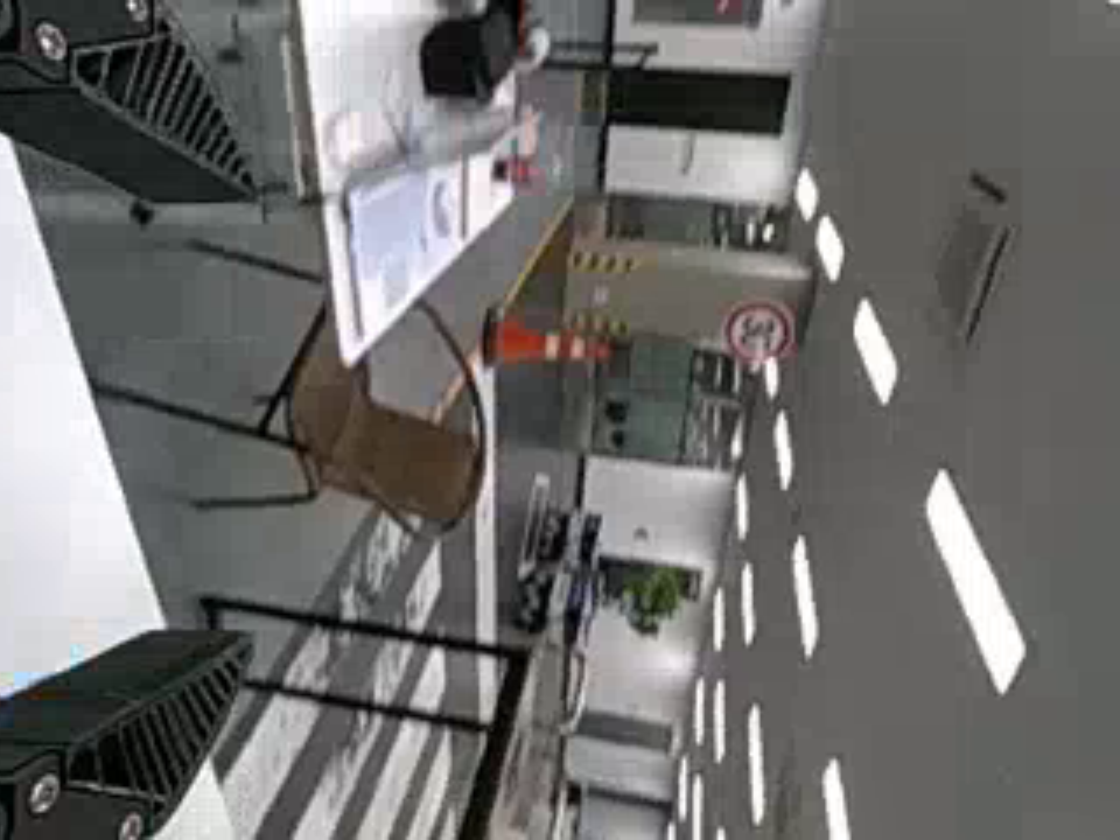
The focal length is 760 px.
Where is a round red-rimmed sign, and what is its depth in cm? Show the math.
Location: (761, 323)
Edge pixels: (726, 332), (792, 332)
Size in pixels = 792 - 726 = 66 px
Actual size ≈ 42.3 cm
Depth = focal length × actual size / size in pixels = 760 × 42.3 / 66 = 487.1 cm
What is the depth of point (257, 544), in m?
2.421
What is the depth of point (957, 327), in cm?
387.1
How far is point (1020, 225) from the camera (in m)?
3.435
